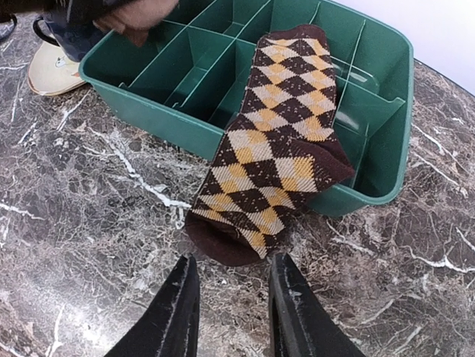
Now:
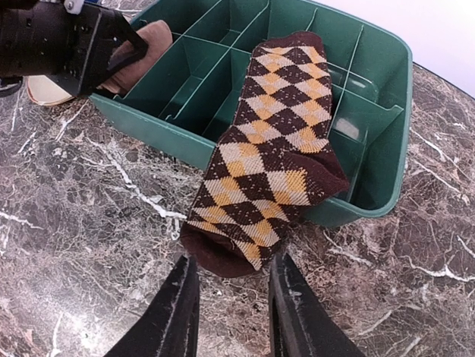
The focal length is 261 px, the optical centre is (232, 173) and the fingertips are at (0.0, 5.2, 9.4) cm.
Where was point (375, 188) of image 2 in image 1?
[379, 177]
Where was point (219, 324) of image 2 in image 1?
[224, 313]
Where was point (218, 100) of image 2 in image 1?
[221, 91]
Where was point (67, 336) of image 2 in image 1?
[69, 328]
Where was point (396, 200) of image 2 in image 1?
[399, 189]
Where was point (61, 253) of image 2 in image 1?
[63, 243]
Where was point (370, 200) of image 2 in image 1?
[374, 188]
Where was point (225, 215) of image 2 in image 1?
[232, 202]
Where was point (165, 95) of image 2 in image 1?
[169, 85]
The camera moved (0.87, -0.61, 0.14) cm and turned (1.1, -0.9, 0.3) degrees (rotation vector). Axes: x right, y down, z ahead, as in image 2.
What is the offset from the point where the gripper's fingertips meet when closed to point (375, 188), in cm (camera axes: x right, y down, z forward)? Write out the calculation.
Match in image 1: (379, 177)
Lens distortion: noticeable, but triangulation still works here
With the camera's turn undone = (379, 177) rotated by (-1.1, 0.9, -0.3) degrees = (385, 181)
Shift in x = 385 - 375 = 10 px
Pixels from centre = 385 - 232 = 153 px
Depth = (focal length * move right - pixels from centre * move ahead) / shift = (261 * 0.87 - 153 * 0.14) / 10 = (227.07 - 21.42) / 10 = 205.65 / 10 = 20.6 cm
Right of the camera ~ 12.7 cm
Down from the camera ~ 1.3 cm
From the fingertips = (right, down, depth) - fingertips = (12.7, 1.3, 20.6) - (0.0, 5.2, 9.4) = (12.7, -3.9, 11.2) cm
Between the fingers? no
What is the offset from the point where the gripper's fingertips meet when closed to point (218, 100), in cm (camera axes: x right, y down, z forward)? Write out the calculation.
Match in image 1: (221, 91)
Lens distortion: small
With the camera's turn undone = (221, 91) rotated by (-1.1, 0.9, -0.3) degrees = (225, 97)
Shift in x = 225 - 218 = 7 px, too small to triangulate
Estimated depth ~ 29.6 cm
Right of the camera ~ -1.7 cm
Down from the camera ~ -8.5 cm
From the fingertips = (right, down, depth) - fingertips = (-1.7, -8.5, 29.6) - (0.0, 5.2, 9.4) = (-1.7, -13.7, 20.2) cm
Between the fingers? no
